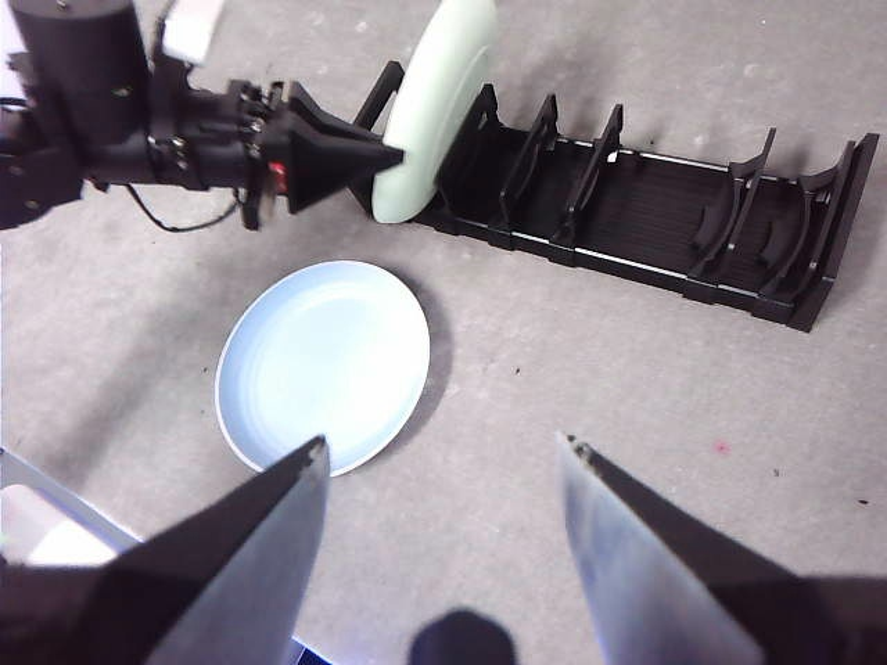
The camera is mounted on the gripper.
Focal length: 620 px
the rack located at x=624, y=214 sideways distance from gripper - right: 144 mm
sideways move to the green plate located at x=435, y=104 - left: 12 mm
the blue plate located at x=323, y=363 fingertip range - 442 mm
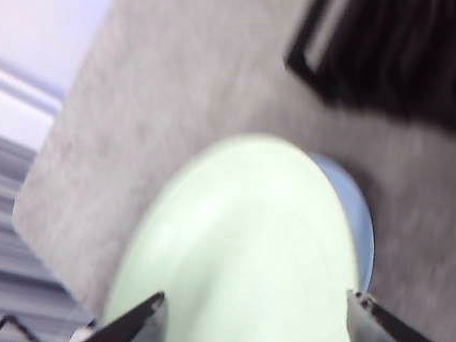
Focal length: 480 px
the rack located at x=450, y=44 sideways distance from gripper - right: 162 mm
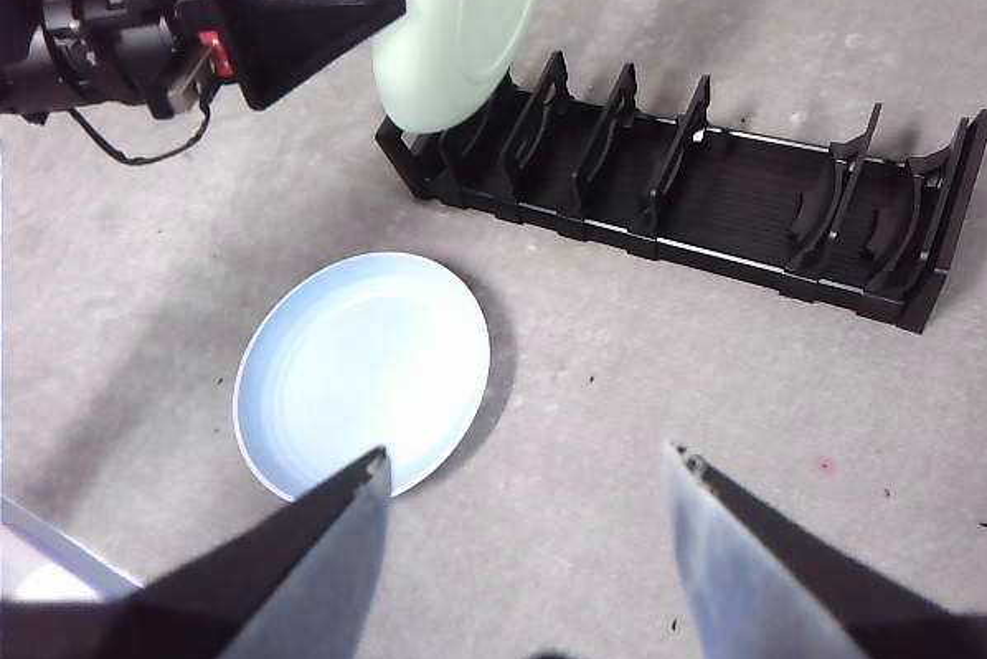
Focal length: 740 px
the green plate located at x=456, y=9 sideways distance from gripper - left: 43 mm
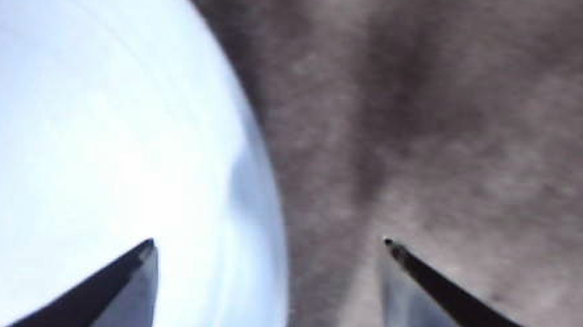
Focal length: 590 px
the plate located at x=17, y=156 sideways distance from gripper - left: 73 mm
